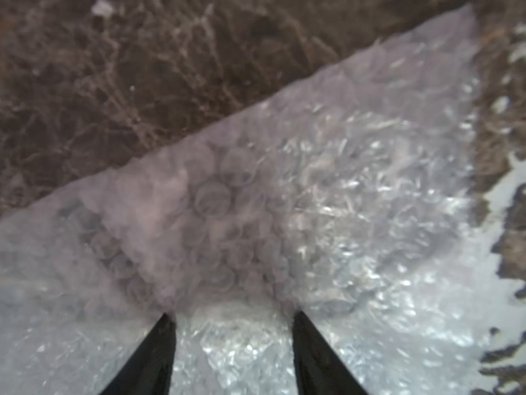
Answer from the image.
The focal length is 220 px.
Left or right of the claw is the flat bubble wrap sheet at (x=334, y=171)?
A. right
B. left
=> A.
